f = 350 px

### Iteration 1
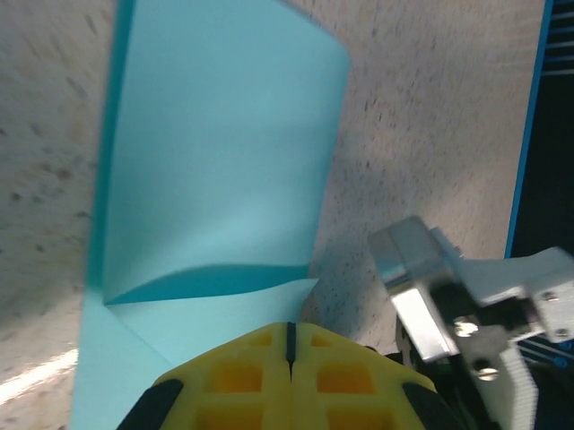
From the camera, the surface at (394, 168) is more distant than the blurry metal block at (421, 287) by 0.11 metres.
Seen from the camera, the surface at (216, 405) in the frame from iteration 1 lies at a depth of 0.06 metres.
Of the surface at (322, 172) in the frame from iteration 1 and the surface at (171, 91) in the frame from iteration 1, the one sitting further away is the surface at (322, 172) in the frame from iteration 1.

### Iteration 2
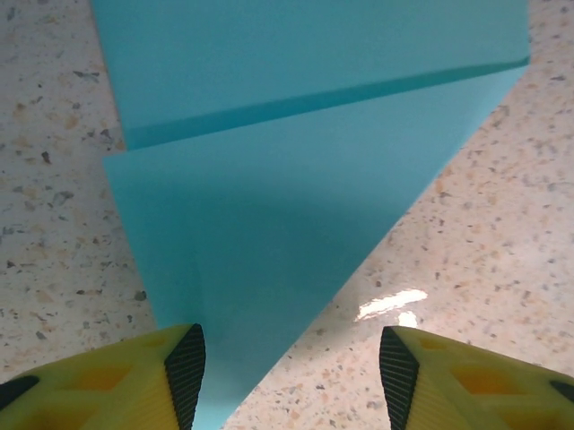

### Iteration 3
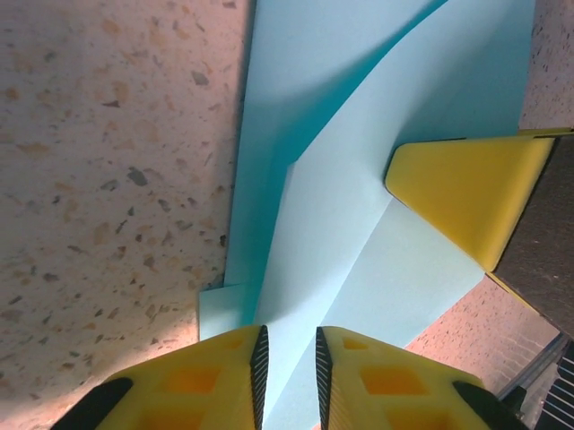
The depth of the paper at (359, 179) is 0.10 metres.
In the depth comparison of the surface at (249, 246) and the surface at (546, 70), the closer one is the surface at (249, 246).
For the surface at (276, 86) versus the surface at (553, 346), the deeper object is the surface at (553, 346).

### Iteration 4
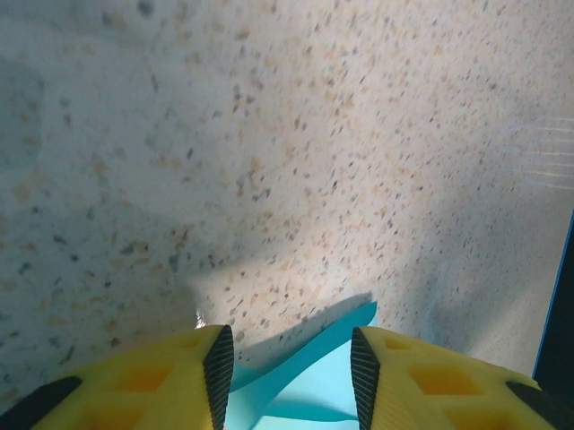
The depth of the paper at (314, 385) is 0.14 metres.
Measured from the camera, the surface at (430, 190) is 0.18 metres away.
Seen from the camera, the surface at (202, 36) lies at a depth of 0.08 metres.
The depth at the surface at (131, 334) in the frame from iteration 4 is 0.08 metres.
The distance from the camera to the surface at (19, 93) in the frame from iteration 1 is 0.08 metres.
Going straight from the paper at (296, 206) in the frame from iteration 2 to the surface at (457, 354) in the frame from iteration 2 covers 0.06 metres.
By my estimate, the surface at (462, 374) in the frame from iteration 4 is 0.07 metres from the camera.
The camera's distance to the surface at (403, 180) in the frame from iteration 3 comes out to 0.10 metres.
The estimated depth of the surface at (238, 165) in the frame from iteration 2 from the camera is 0.11 metres.
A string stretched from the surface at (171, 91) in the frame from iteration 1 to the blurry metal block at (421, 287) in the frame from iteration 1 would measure 0.10 metres.
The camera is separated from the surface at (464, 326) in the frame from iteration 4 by 0.26 metres.
